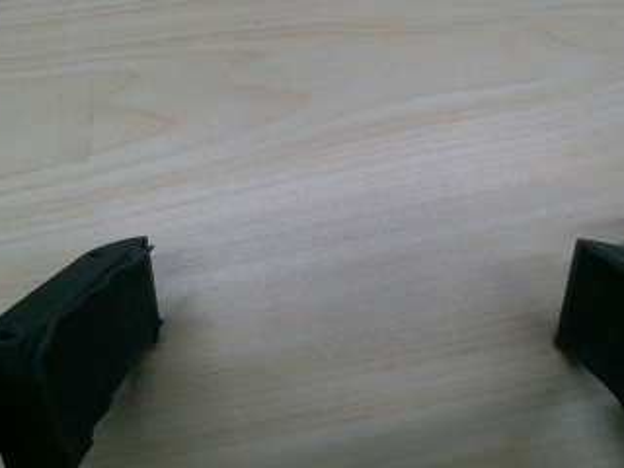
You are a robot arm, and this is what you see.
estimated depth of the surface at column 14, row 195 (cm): 11.8
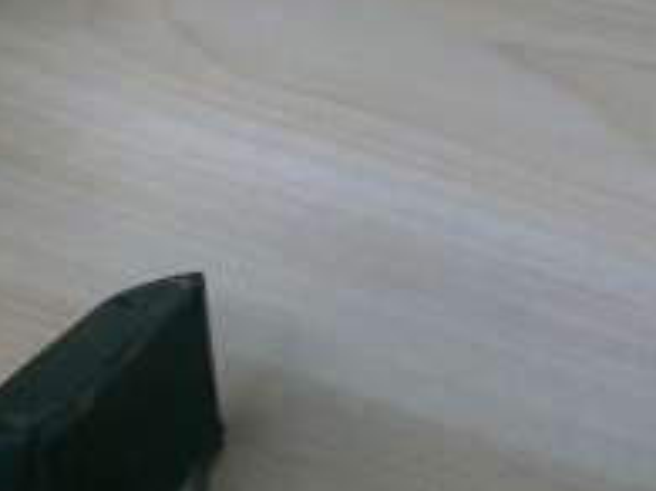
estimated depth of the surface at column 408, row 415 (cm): 10.1
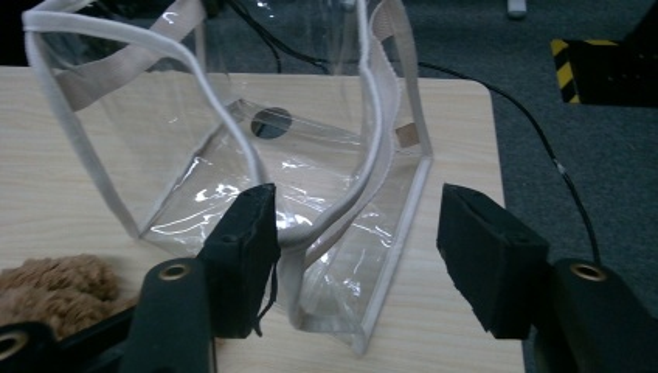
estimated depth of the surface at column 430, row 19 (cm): 149.5
